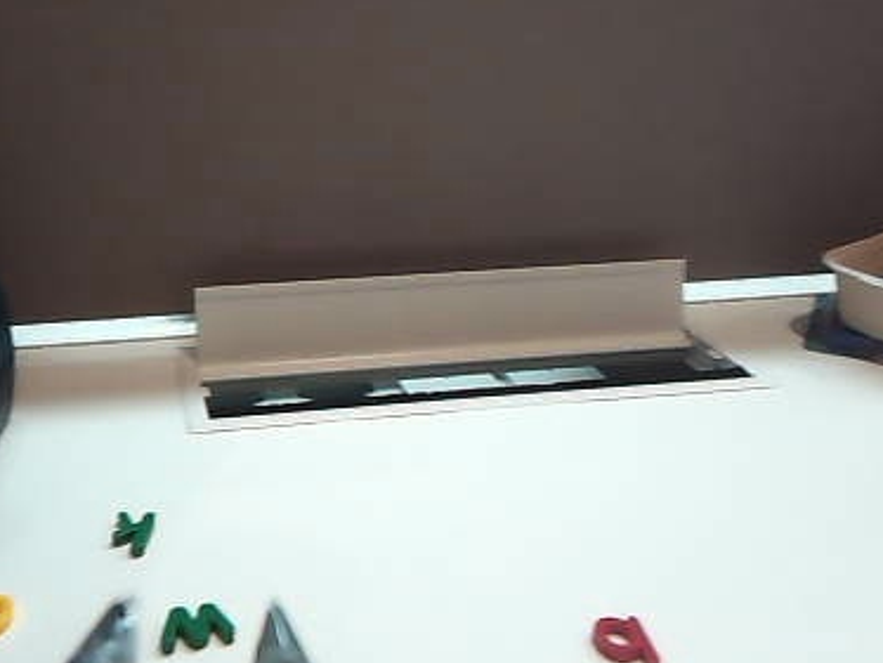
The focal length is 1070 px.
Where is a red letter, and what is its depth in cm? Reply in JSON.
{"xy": [626, 645], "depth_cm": 46.2}
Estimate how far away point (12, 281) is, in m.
0.75
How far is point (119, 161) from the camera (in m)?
0.73
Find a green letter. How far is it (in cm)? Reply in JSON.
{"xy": [197, 624], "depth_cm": 47.4}
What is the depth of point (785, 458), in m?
0.62
